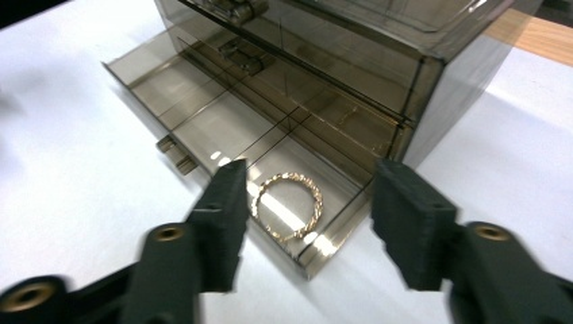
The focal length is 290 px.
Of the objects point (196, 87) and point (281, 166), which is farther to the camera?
point (196, 87)

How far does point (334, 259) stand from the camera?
0.163 m

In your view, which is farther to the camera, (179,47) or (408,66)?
(179,47)

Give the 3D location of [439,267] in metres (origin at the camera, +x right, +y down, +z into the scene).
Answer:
(0.038, 0.026, 0.072)

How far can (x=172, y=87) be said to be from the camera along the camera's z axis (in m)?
0.255

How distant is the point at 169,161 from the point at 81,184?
63 millimetres

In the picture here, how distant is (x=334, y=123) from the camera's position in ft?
0.532

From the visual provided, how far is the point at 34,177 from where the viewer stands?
21.3 cm

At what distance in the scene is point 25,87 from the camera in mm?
277

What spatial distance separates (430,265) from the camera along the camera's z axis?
0.072 metres

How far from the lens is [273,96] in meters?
0.198

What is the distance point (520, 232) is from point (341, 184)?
103 millimetres

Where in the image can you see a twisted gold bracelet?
(287, 205)

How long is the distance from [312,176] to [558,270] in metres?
0.138

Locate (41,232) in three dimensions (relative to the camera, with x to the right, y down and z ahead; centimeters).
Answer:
(-15.7, 4.6, 18.7)

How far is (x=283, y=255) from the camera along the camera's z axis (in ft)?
0.546

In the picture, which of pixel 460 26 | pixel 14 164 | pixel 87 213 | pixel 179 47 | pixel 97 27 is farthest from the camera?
pixel 97 27

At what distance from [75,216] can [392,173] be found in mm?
203
